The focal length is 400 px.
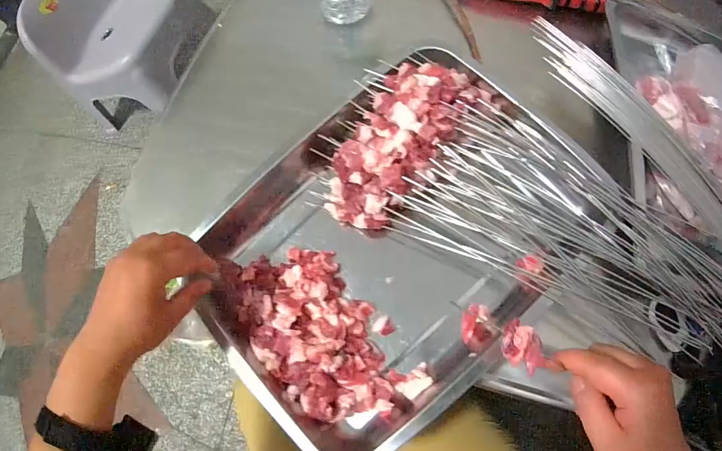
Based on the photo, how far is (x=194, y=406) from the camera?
85.9cm

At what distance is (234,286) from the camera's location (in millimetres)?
364

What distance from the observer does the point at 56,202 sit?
1129mm

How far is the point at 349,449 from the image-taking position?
31.3 cm

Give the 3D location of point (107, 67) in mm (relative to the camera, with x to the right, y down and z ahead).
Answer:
(-728, -487, 940)

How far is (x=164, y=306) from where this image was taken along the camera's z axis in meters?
0.257

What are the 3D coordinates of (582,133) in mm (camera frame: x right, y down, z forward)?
(241, -108, 388)

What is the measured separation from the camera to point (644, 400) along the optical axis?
0.163 meters

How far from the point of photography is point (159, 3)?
33.83 inches

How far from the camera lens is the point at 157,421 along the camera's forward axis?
0.819m

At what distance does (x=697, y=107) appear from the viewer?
27.7cm
